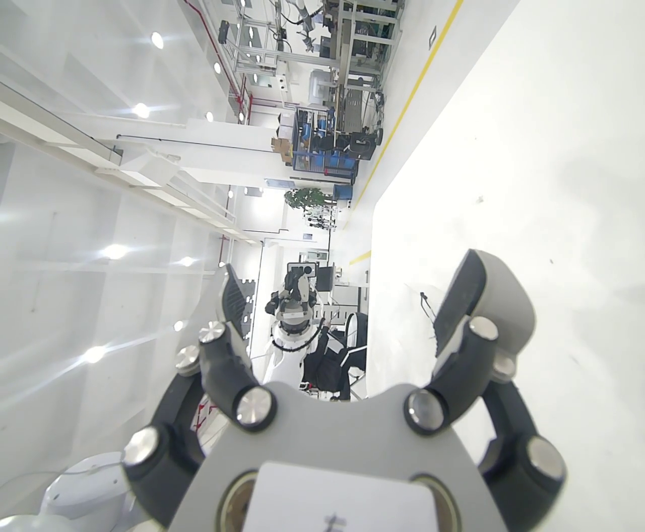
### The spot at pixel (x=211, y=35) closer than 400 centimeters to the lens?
no

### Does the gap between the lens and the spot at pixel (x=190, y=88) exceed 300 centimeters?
yes

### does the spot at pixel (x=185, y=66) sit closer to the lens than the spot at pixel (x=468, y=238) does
no

